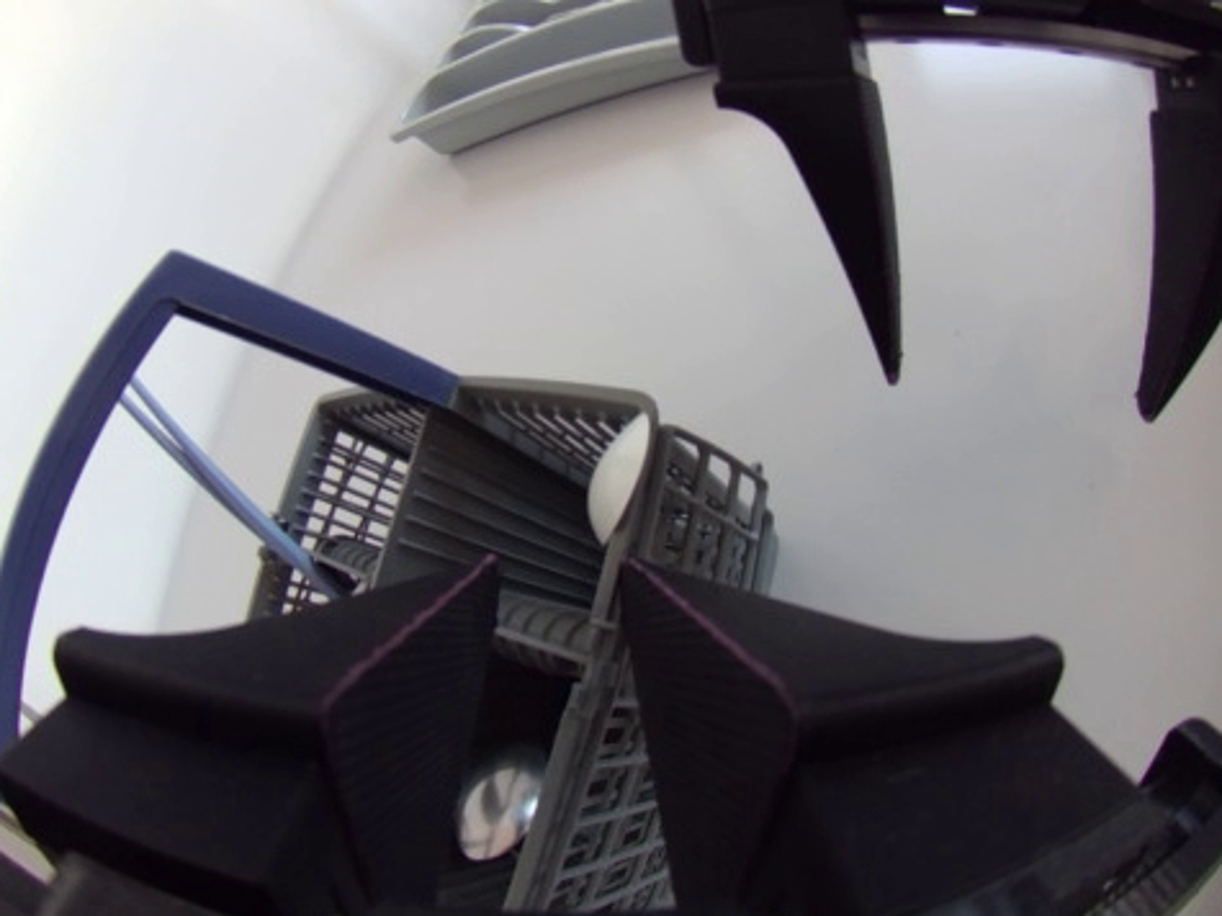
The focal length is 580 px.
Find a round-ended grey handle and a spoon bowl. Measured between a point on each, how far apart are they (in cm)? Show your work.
Round-ended grey handle: at (616, 482), depth ≈ 12.4 cm
Spoon bowl: at (492, 804), depth ≈ 11.4 cm
Gap in the image plane ≈ 8.1 cm
Depth gap = 12.4 - 11.4 = 1.0 cm
Total distance = sqrt(gap in the image plane^2 + depth gap^2) = sqrt(8.1^2 + 1.0^2) = 8.2 cm
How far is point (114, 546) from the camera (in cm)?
51.8
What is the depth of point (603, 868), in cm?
11.3
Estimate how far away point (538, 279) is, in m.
0.35
